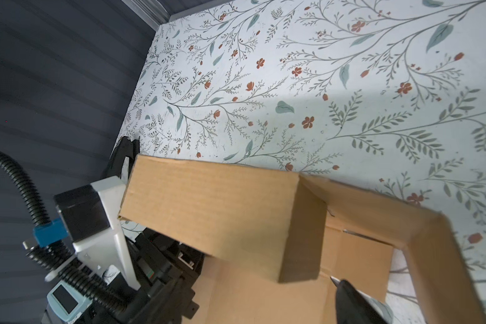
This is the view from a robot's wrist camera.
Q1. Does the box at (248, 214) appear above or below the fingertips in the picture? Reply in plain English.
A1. The box at (248, 214) appears above the fingertips in the picture.

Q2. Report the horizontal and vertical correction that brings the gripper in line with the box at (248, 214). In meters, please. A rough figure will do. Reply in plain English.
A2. Move 0.00 meters to the left and 0.02 meters up.

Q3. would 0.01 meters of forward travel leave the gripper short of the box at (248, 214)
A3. yes

